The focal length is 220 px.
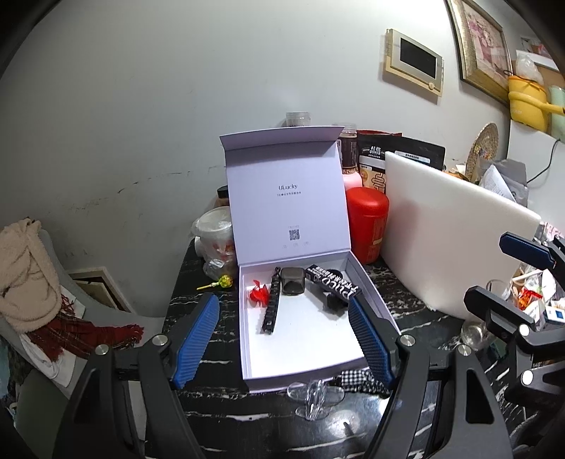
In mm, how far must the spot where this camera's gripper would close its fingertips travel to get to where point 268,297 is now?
270

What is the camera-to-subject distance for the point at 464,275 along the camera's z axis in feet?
0.88

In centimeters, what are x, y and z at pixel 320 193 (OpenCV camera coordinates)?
(7.4, -8.7, 40.8)

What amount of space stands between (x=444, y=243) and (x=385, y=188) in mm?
178

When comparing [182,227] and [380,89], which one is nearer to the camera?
[380,89]

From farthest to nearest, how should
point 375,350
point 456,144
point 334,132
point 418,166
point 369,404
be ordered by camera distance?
point 456,144, point 334,132, point 418,166, point 369,404, point 375,350

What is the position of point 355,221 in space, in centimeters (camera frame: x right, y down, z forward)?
(14.8, -3.5, 41.4)

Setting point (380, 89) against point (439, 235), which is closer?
point (439, 235)

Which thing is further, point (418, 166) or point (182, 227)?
point (182, 227)

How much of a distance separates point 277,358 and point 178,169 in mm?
514

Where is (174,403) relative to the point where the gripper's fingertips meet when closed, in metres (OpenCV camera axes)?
(-0.031, 0.014, -0.086)

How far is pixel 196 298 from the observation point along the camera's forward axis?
415 mm

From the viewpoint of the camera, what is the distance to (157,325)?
2.205ft

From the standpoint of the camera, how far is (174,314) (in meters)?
0.38

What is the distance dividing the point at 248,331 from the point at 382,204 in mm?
343

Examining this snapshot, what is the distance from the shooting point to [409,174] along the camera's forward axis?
32.4cm

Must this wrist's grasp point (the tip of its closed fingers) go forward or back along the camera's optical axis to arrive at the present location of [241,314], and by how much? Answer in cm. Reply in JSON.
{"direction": "forward", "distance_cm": 19.1}

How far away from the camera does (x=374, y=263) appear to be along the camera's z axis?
46.9cm

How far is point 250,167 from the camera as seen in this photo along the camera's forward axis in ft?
1.29

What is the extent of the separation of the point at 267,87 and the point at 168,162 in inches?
12.80

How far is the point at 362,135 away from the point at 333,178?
0.18 m

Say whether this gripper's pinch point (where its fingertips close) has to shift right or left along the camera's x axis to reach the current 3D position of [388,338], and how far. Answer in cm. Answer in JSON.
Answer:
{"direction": "right", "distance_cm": 4.4}

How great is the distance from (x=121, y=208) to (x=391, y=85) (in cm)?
89.5

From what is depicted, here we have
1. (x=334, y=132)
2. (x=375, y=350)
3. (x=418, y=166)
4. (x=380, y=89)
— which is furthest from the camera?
(x=380, y=89)

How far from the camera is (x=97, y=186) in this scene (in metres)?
0.49

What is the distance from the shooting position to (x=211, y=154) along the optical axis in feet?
1.69

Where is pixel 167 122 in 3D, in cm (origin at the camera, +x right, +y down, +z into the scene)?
(-29.5, -30.2, 44.7)
